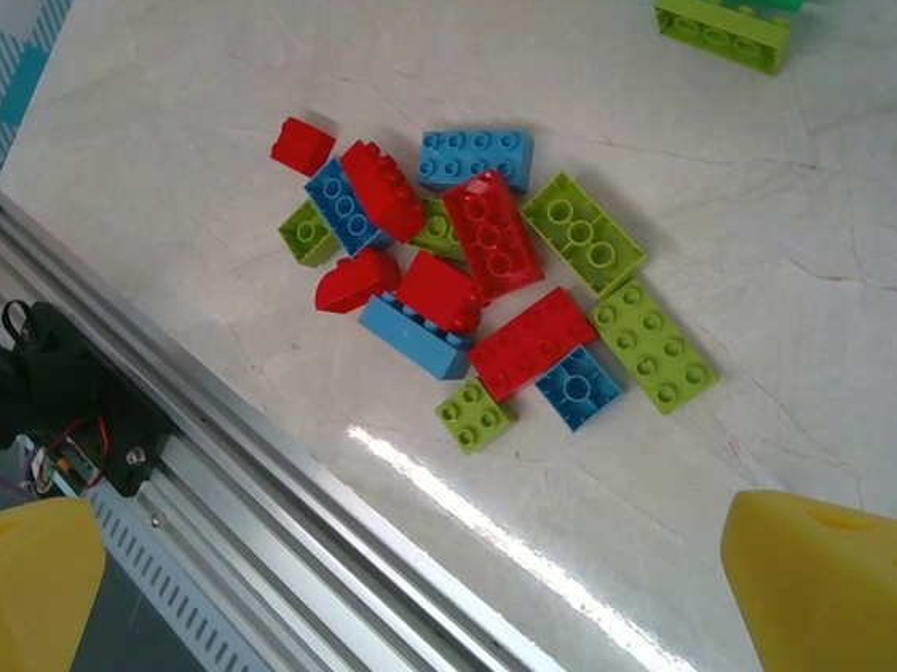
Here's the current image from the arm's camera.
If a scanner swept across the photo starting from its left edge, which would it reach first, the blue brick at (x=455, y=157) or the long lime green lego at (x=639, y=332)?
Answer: the blue brick
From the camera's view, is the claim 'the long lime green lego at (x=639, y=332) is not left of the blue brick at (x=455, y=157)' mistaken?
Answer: no
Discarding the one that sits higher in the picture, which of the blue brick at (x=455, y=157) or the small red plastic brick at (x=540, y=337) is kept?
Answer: the small red plastic brick
